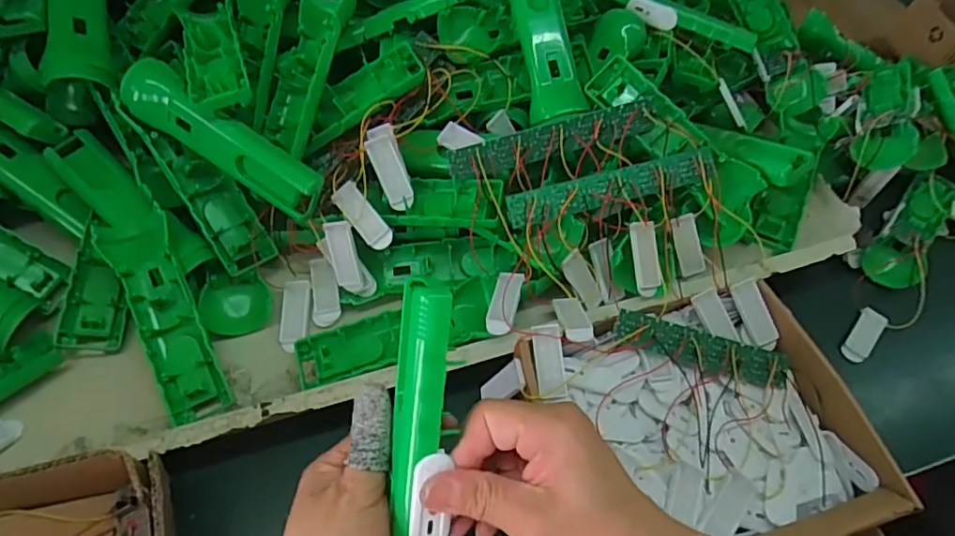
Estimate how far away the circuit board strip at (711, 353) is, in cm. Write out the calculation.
Edge pixels: (614, 325), (787, 377)
Physical span ≈ 13.5 cm
Span in the image = √((787 − 614)² + (377 − 325)²) = 181 px
Focal length ≈ 580 px
Distance from the camera = focal length × physical span ÷ span in the image = 580 × 13.5 ÷ 181 = 43.3 cm
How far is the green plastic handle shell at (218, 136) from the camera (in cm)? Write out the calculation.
Edge pixels: (123, 75), (313, 202)
Physical span ≈ 17.1 cm
Span in the image = √((313 − 123)² + (202 − 75)²) = 229 px
Distance from the camera = focal length × physical span ÷ span in the image = 580 × 17.1 ÷ 229 = 43.3 cm
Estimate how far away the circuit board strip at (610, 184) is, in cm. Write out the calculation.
Edge pixels: (508, 215), (714, 164)
Physical span ≈ 16.9 cm
Span in the image = √((714 − 508)² + (215 − 164)²) = 212 px
Distance from the camera = focal length × physical span ÷ span in the image = 580 × 16.9 ÷ 212 = 46.2 cm
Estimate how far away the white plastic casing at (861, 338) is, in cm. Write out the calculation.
Edge pixels: (878, 312), (848, 360)
Physical span ≈ 5.0 cm
Span in the image = √((878 − 848)² + (360 − 312)²) = 57 px
Distance from the camera = focal length × physical span ÷ span in the image = 580 × 5.0 ÷ 57 = 50.9 cm
